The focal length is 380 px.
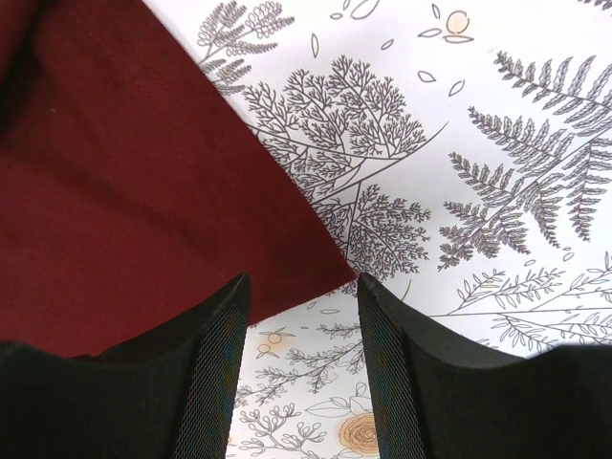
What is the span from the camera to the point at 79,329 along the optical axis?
0.19 m

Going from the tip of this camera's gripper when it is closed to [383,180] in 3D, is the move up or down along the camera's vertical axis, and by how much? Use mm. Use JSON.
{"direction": "up", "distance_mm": 41}

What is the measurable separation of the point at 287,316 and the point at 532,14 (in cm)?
15.7

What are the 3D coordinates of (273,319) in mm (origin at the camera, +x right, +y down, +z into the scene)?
(-17, 43, 187)

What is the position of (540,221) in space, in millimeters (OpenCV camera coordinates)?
(101, -5, 161)

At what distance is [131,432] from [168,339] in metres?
0.03

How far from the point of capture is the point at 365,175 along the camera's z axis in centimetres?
15.3

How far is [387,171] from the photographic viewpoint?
15.2 centimetres

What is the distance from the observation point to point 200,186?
15.6 centimetres

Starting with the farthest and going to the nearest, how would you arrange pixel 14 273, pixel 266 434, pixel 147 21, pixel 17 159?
1. pixel 266 434
2. pixel 14 273
3. pixel 17 159
4. pixel 147 21

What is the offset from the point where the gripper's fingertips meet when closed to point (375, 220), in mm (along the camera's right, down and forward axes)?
(31, -25, 13)

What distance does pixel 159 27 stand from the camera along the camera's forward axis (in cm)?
13.0

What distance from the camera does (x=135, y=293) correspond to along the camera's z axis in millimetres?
180

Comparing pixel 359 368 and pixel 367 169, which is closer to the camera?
pixel 367 169

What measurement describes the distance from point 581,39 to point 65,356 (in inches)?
10.69

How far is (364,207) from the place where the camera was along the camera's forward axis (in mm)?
159

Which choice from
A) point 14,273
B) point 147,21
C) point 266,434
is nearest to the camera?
point 147,21

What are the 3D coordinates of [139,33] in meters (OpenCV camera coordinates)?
(-0.059, -0.070, 0.131)

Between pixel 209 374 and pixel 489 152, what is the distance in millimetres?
130

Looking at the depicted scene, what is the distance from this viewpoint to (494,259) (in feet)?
0.56

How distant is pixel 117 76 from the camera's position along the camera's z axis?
0.14 m

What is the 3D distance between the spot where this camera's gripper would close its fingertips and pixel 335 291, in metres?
0.04

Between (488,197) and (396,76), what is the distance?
6.4cm

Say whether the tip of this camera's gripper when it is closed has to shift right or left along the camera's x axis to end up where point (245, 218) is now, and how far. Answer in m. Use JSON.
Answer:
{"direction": "left", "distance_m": 0.025}

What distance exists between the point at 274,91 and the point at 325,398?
165 mm

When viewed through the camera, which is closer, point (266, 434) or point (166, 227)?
point (166, 227)

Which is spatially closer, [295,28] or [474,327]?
[295,28]
